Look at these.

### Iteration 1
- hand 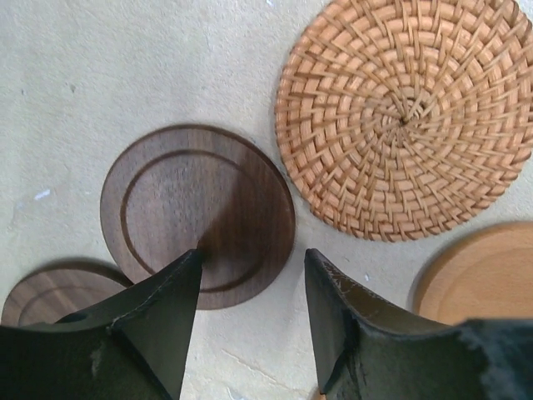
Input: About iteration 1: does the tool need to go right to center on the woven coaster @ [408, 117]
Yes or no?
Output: Yes.

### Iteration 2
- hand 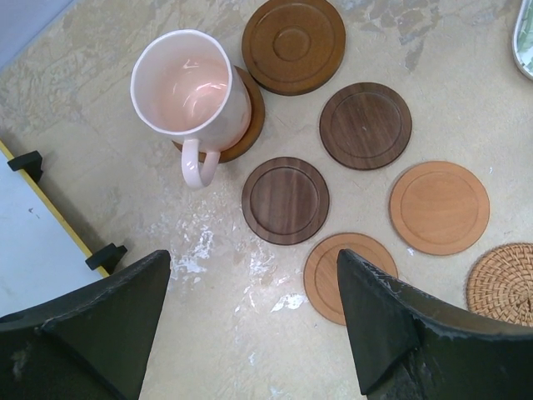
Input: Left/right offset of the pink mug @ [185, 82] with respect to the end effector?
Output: Left 75 millimeters.

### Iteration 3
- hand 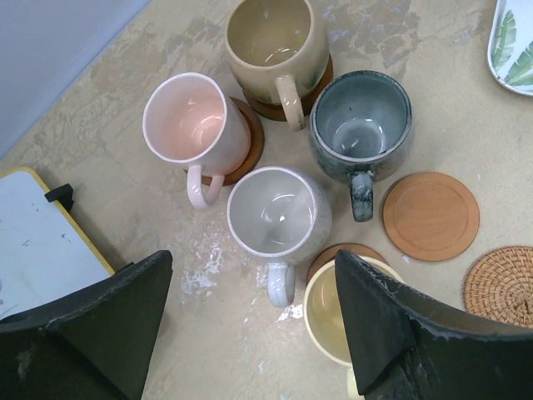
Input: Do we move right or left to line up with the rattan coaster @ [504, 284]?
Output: Right.
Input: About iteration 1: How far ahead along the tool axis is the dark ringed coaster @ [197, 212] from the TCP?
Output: About 15 millimeters.
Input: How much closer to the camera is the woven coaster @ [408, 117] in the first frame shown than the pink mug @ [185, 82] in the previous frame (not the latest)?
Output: 189 millimeters.
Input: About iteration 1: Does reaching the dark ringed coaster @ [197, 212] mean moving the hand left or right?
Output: Left.
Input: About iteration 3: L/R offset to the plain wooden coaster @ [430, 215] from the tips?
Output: Right 170 millimeters.
